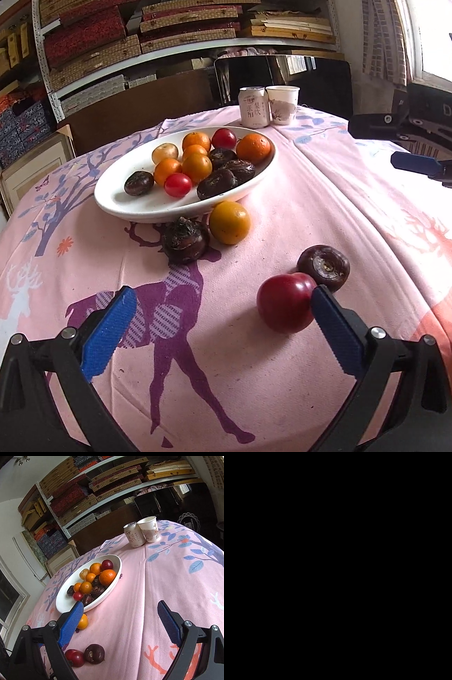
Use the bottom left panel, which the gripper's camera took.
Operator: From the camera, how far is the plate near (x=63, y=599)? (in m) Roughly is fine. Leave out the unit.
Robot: 0.33
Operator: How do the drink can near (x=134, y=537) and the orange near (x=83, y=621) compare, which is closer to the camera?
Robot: orange
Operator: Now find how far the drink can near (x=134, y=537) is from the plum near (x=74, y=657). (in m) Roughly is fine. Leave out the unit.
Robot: 0.39
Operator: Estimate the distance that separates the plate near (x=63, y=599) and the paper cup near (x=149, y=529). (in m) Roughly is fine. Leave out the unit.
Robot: 0.38
